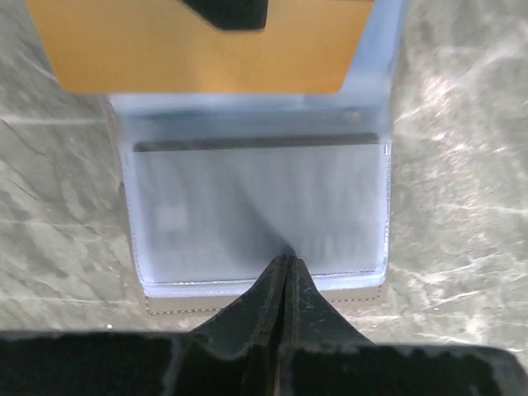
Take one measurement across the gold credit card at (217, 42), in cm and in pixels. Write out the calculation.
Actual span ≈ 8.3 cm
Edges: (44, 42), (357, 42)
Span in pixels = 357 − 44 = 313 px
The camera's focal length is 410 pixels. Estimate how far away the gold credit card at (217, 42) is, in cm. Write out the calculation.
Distance from the camera = focal length × actual span ÷ span in pixels = 410 × 8.3 ÷ 313 = 10.9 cm
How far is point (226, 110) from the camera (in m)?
0.14
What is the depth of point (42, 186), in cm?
15.5
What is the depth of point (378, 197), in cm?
15.0
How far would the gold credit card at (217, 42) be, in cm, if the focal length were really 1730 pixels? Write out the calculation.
Distance from the camera = focal length × actual span ÷ span in pixels = 1730 × 8.3 ÷ 313 = 45.9 cm
